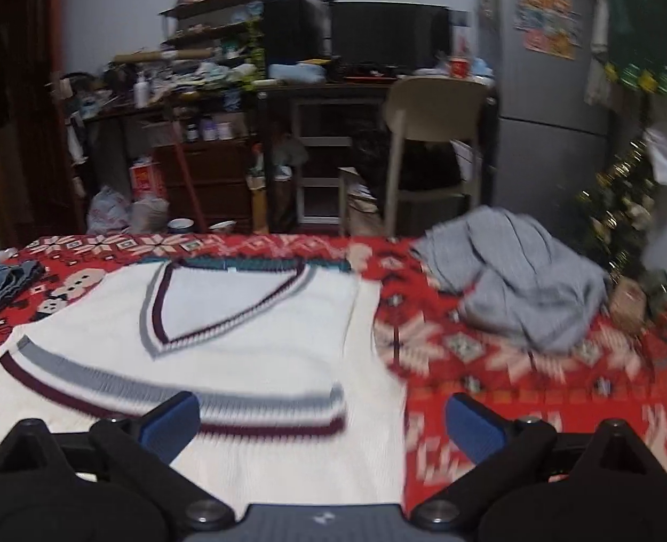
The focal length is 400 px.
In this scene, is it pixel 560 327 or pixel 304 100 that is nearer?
pixel 560 327

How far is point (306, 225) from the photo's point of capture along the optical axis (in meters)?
1.996

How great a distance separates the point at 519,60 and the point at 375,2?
2.696 ft

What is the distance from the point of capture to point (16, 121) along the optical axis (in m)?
2.018

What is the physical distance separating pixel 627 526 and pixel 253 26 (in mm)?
1995

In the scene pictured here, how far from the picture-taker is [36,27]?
4.980ft

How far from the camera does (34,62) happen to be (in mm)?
1662

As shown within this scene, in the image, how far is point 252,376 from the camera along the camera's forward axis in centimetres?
29.2

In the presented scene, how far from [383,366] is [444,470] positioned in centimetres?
10.6

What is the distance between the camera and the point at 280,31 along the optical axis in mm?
1449

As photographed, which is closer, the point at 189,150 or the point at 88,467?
the point at 88,467

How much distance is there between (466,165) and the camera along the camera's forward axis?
1.198m

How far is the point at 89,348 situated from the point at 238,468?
21.5 centimetres

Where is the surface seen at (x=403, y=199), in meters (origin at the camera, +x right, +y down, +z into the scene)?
(0.193, -0.200, 1.078)

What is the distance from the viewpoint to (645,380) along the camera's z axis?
0.876ft

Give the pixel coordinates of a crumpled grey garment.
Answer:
(520, 279)

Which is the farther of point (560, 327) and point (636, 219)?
point (636, 219)

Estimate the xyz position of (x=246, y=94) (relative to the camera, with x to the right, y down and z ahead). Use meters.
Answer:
(-0.383, -0.801, 1.636)
